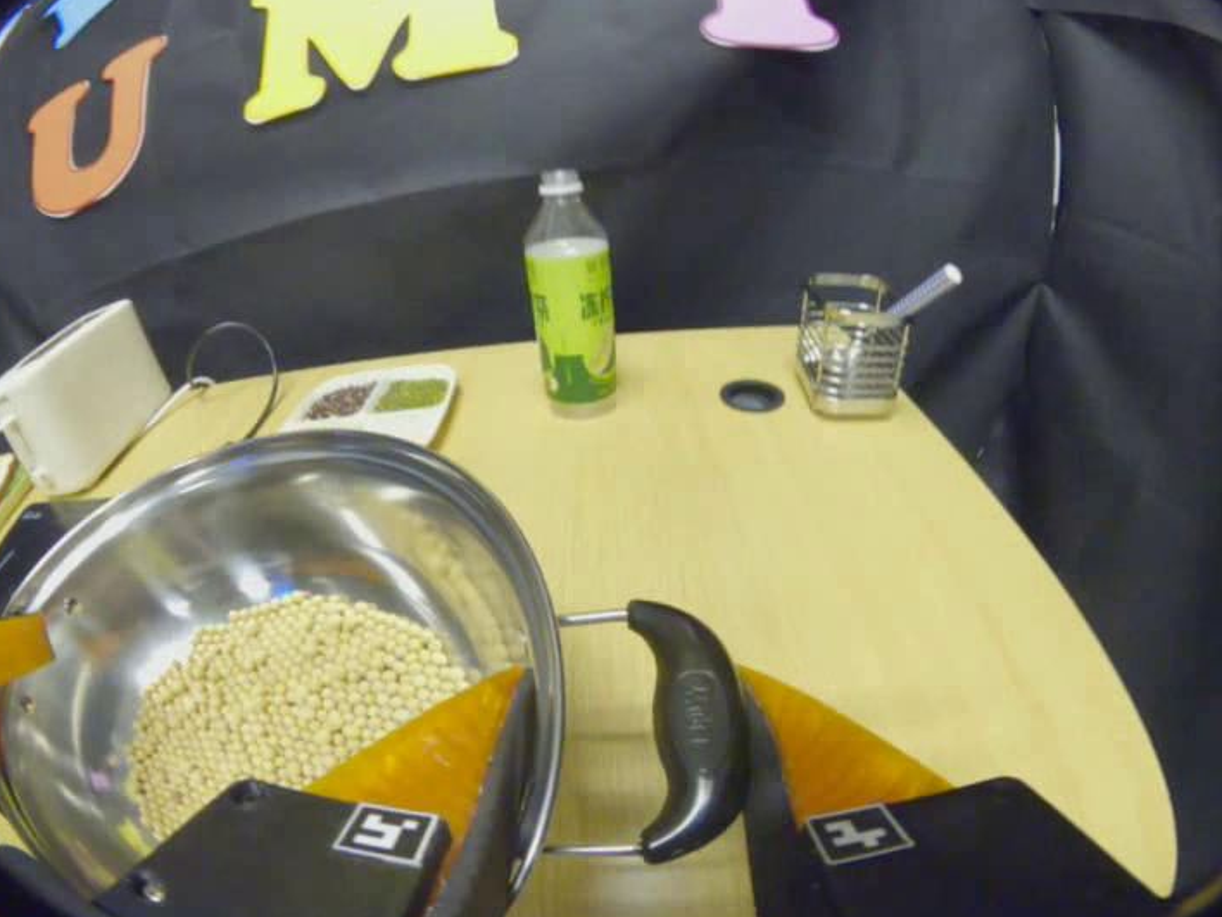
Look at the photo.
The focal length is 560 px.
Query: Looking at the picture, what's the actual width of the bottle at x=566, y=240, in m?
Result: 0.061
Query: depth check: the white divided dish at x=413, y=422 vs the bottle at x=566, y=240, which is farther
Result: white divided dish
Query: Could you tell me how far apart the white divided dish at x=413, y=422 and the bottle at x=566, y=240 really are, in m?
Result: 0.208
